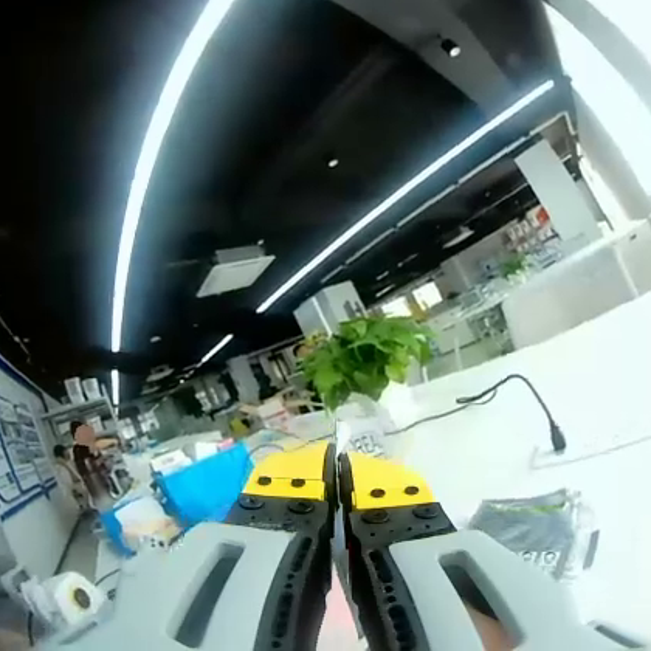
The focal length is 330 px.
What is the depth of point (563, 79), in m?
2.800
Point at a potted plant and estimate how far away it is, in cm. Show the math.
Location: (369, 355)
Edges: (313, 384), (428, 334)
Span in the image = sqrt((428 - 313)**2 + (384 - 334)**2) = 125 px
Physical span ~ 32.1 cm
Distance from the camera = focal length * physical span / span in the image = 330 * 32.1 / 125 = 84.7 cm
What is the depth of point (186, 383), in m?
5.487
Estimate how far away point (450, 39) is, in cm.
200.8
